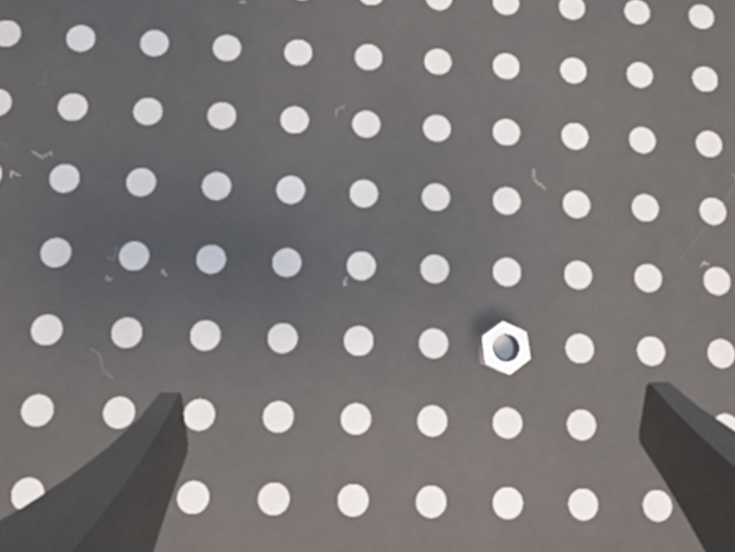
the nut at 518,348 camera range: 18cm
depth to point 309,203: 18cm
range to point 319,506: 17cm
